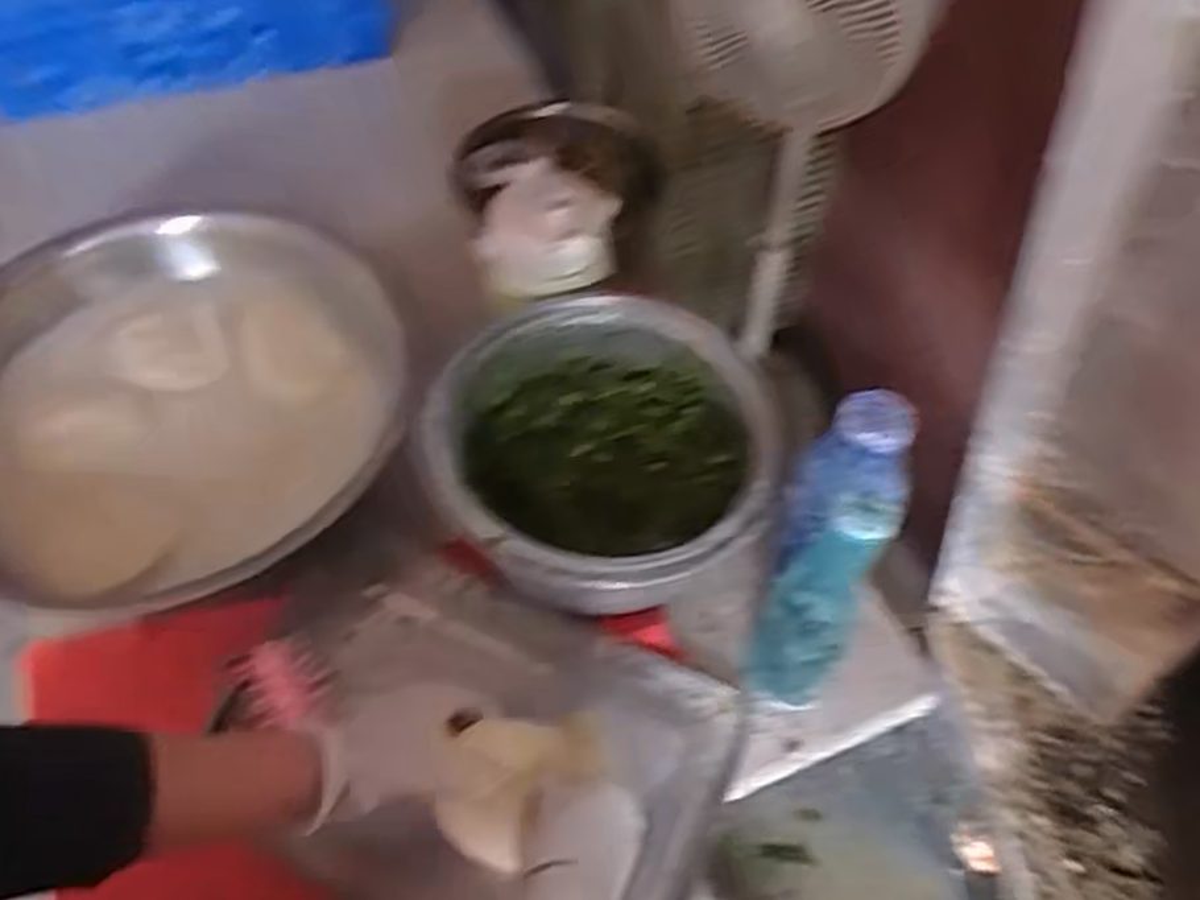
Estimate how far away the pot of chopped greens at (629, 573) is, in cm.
72.0
